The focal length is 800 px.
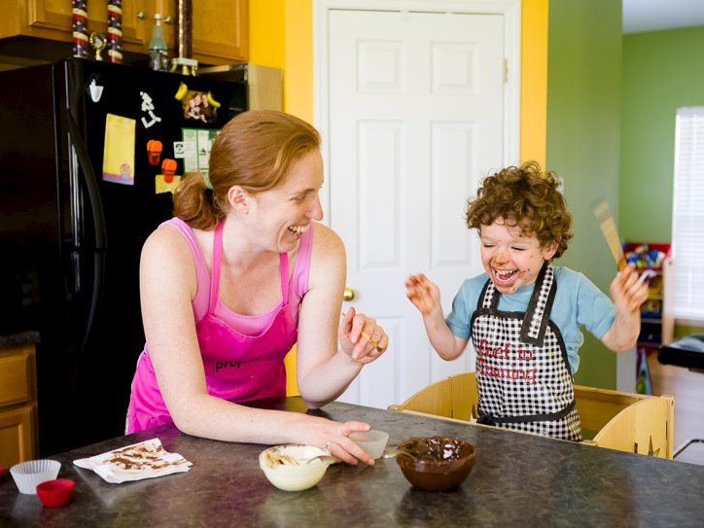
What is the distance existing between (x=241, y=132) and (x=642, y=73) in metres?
7.19

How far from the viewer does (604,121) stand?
441cm

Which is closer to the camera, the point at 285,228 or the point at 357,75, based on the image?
the point at 285,228

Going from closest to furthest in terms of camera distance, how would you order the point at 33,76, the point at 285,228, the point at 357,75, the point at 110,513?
the point at 110,513
the point at 285,228
the point at 33,76
the point at 357,75

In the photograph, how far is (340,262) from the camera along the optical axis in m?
1.81

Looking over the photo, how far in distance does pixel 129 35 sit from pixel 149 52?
0.34ft

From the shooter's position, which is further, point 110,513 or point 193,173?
point 193,173

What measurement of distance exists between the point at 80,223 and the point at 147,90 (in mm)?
572

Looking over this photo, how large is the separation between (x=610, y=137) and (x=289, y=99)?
77.3 inches

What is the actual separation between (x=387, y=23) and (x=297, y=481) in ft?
8.89

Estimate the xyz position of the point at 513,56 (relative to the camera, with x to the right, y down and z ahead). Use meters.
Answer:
(0.73, -0.94, 3.59)

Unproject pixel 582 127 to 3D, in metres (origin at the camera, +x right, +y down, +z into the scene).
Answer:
(1.20, -0.71, 4.10)

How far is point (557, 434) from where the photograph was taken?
2.02 m

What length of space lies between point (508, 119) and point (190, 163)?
1.44m

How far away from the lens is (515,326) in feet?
6.89

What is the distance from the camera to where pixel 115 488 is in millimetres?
1268

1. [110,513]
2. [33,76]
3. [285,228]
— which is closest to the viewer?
[110,513]

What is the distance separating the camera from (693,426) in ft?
16.2

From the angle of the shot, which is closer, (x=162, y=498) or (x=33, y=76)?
(x=162, y=498)

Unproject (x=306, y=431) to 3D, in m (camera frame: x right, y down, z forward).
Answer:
(-0.08, 0.30, 1.42)

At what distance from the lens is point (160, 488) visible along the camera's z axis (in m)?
1.27

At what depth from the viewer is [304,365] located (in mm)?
1764

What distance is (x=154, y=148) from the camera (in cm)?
304
